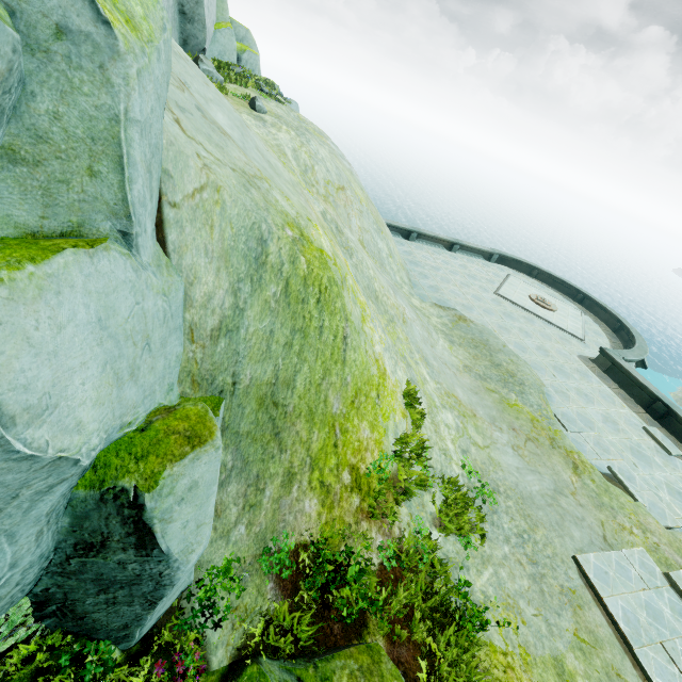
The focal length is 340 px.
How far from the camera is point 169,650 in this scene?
4.07 m

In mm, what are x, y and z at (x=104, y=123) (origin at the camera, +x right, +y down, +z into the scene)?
(-1617, -1493, 2336)

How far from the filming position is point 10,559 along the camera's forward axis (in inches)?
95.1

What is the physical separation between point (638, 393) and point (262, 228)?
19.6 metres

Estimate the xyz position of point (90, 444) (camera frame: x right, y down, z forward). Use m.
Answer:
(-1.74, 0.72, 2.36)

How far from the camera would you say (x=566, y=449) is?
10773 millimetres

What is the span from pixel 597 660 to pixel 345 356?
7186 mm

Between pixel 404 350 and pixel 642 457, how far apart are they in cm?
1089

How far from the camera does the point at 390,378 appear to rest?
6910mm

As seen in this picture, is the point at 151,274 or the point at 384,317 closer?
the point at 151,274

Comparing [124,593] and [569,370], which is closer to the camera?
[124,593]

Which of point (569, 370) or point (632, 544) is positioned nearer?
point (632, 544)

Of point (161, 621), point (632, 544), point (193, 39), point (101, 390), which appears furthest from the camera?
point (193, 39)

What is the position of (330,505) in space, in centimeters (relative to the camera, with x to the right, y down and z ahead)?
(-16, 259, 537)

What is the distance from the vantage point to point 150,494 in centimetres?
260

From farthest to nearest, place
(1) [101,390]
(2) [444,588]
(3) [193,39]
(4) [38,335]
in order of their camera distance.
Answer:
(3) [193,39]
(2) [444,588]
(1) [101,390]
(4) [38,335]

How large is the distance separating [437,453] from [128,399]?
689cm

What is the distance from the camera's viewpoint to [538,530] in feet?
26.0

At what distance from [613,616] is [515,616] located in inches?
95.1

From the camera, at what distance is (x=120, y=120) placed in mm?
2391

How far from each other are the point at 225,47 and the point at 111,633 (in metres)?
22.5

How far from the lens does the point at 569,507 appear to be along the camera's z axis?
883cm

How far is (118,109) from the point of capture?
2.37 meters
